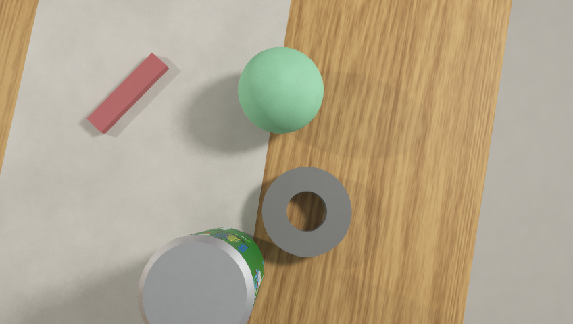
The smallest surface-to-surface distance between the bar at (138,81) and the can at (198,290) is 12 centimeters.
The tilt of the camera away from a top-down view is 6 degrees.
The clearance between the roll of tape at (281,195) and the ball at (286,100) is 3 centimeters.
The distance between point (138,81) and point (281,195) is 15 centimeters.
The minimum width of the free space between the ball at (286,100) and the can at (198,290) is 8 centimeters.
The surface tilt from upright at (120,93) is 90 degrees.
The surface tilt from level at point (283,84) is 9 degrees.
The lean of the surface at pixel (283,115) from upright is 41 degrees.
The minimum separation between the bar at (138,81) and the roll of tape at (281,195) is 13 centimeters.
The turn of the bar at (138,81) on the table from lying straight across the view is 47 degrees.
